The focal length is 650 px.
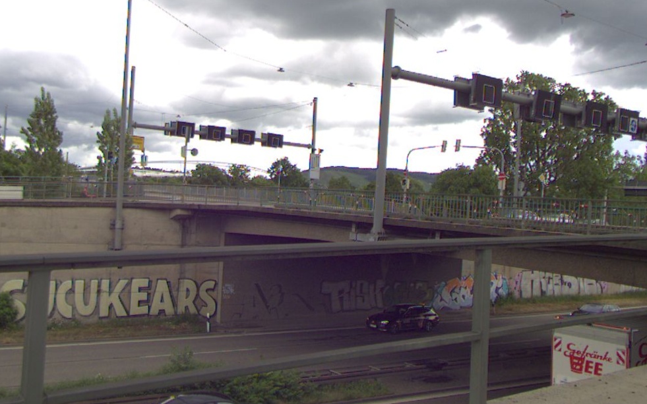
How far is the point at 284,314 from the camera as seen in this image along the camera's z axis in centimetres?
4072

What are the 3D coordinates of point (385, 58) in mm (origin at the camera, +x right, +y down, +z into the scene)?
(2317, -5319, 25585)

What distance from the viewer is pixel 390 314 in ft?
131

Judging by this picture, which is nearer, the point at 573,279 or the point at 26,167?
the point at 26,167

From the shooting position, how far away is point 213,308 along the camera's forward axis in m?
38.0

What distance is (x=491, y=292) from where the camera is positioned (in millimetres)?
55583

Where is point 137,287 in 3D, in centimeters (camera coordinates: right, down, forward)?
(-1032, 454, 3510)

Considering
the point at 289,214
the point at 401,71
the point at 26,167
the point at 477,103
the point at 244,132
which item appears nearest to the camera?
the point at 401,71

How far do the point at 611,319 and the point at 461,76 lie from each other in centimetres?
1193

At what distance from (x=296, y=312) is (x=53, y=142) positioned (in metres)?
19.8

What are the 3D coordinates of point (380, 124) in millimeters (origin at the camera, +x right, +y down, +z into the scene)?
(2111, -2895, 25585)

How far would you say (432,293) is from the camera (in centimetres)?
5022

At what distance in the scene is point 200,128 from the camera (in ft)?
185

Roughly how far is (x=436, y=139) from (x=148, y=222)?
107 ft

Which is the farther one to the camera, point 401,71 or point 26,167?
point 26,167

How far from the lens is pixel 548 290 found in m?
59.3

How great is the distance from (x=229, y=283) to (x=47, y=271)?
10.8m

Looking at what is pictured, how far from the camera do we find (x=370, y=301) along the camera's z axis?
4601 cm

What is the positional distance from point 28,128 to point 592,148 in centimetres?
6827

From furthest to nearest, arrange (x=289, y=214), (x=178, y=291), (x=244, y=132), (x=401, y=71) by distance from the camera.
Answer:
(x=244, y=132) → (x=178, y=291) → (x=289, y=214) → (x=401, y=71)

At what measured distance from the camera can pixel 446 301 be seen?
51.2 m

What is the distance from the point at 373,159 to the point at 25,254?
60.2 ft
